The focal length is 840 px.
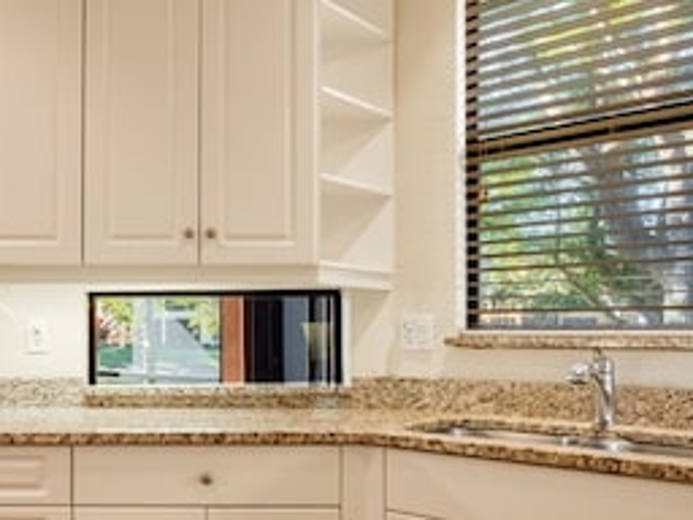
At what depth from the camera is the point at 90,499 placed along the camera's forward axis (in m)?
1.92

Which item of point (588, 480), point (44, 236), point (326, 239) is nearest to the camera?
point (588, 480)

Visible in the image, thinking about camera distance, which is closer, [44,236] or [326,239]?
[44,236]

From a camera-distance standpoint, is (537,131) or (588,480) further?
(537,131)

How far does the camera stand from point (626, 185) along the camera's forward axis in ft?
7.96

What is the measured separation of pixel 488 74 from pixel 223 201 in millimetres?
880

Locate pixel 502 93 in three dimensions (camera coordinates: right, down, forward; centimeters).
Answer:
(42, -47, 261)

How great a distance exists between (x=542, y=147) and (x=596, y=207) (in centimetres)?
22

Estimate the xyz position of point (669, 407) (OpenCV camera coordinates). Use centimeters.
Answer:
(78, 38, 227)

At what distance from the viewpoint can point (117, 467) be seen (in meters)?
1.94

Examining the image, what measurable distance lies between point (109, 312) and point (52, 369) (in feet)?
0.84

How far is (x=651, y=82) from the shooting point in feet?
7.89

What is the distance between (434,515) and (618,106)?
1197mm

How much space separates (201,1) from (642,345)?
4.83ft

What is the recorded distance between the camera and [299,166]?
236cm

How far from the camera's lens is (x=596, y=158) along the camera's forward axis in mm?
2473

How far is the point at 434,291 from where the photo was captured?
2621 millimetres

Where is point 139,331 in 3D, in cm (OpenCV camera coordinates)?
(-66, 23, 258)

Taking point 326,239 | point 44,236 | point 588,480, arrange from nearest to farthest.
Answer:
point 588,480 < point 44,236 < point 326,239

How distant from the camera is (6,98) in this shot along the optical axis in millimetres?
2229

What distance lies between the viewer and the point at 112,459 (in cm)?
194

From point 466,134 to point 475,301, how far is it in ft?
1.63
